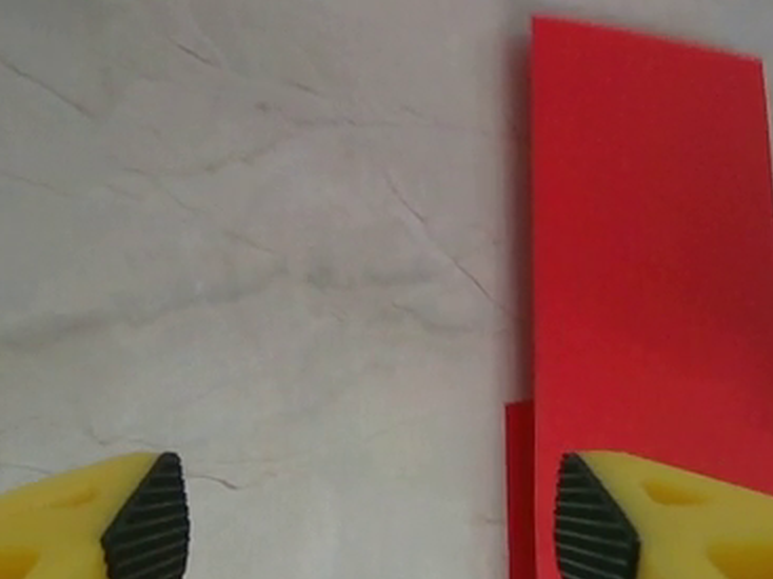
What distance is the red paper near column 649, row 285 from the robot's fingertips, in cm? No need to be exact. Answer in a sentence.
The gap from the gripper tips to the red paper near column 649, row 285 is around 16 cm.
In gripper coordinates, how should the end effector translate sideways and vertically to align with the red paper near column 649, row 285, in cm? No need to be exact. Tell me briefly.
It's 8 cm to the right and 6 cm down.
